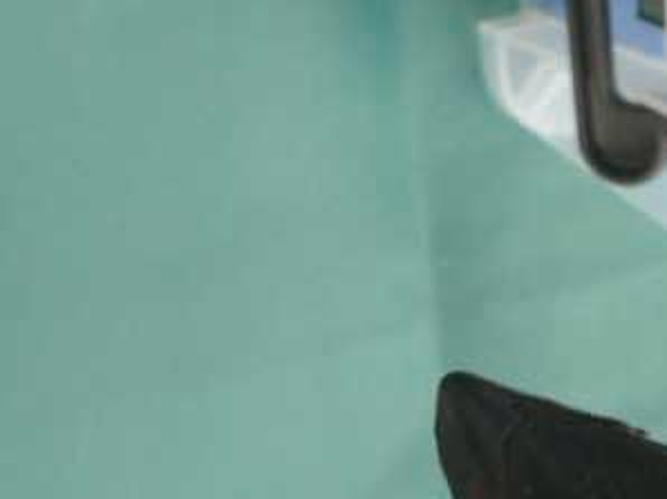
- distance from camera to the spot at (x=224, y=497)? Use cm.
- 45.5 centimetres
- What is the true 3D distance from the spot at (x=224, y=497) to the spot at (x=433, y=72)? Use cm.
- 14.8 centimetres
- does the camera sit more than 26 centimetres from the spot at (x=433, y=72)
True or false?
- true
